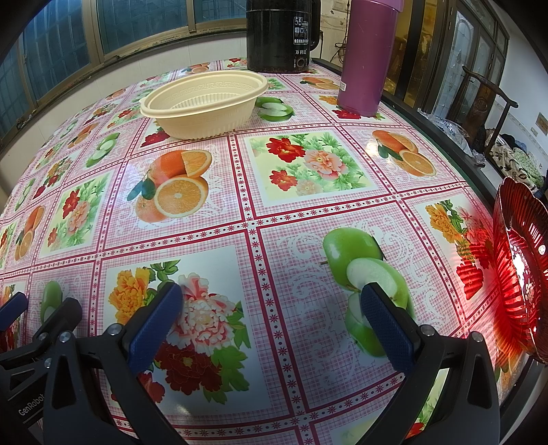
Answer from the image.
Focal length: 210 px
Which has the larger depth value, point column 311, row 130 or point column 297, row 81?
point column 297, row 81

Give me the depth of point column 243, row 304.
around 4 in

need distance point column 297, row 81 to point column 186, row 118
around 11 in

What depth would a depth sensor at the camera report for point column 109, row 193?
around 6 in

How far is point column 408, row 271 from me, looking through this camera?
around 5 in

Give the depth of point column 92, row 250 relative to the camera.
around 5 in

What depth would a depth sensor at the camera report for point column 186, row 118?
around 6 in

